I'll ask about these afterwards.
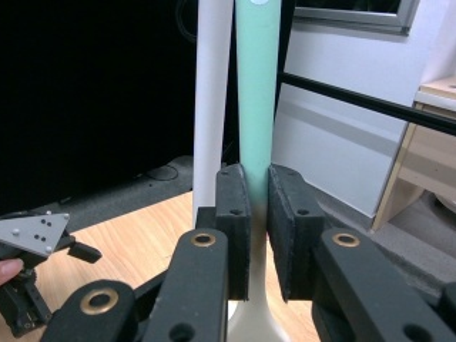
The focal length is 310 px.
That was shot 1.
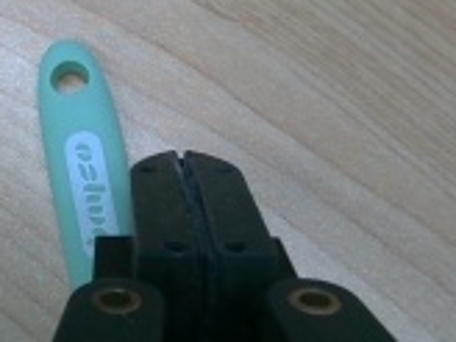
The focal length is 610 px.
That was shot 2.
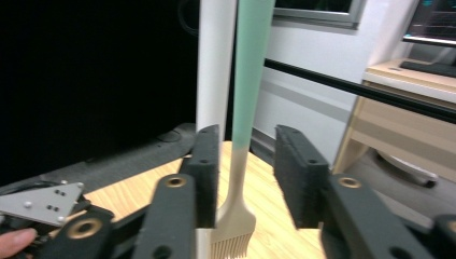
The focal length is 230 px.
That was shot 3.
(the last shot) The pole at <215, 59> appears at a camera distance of 0.13 meters.
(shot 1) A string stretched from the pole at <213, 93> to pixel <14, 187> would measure 1.54 meters.
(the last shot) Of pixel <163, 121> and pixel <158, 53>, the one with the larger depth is pixel <163, 121>.
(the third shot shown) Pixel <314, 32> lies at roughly 1.41 meters from the camera.
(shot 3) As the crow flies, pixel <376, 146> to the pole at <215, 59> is 1.50 meters.
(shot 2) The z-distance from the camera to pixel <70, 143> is 0.11 meters.
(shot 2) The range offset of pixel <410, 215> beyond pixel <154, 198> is 0.04 meters.
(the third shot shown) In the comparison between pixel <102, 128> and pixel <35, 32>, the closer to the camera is pixel <35, 32>.
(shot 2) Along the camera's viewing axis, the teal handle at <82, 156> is 0.11 meters out.
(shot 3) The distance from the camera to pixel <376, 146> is 1.35 meters.
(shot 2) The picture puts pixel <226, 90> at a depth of 0.13 meters.
